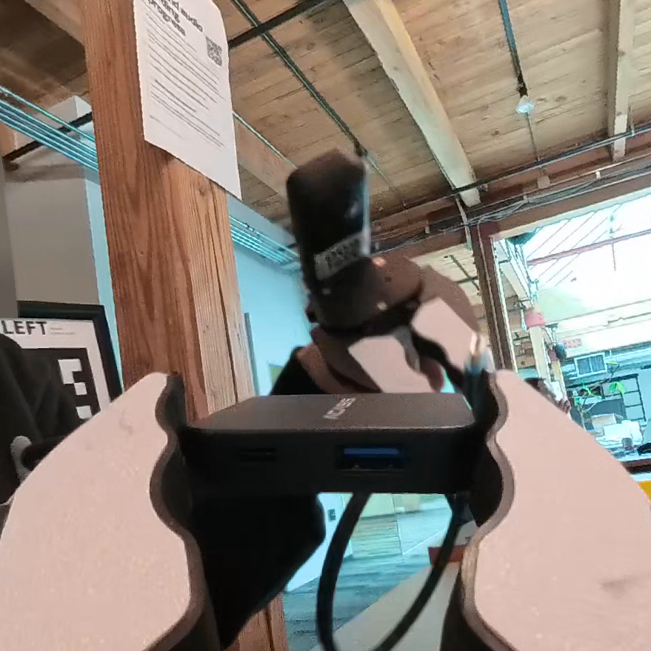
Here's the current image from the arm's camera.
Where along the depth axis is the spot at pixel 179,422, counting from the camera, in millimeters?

Roughly 121mm from the viewpoint.

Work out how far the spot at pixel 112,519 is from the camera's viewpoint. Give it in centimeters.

It's 8.3cm away.

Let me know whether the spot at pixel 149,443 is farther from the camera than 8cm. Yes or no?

Yes

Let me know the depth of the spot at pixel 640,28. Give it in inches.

163.9in from the camera.

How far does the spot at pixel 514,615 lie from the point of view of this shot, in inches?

I'd estimate 2.7in.

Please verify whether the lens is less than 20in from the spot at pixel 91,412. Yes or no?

No

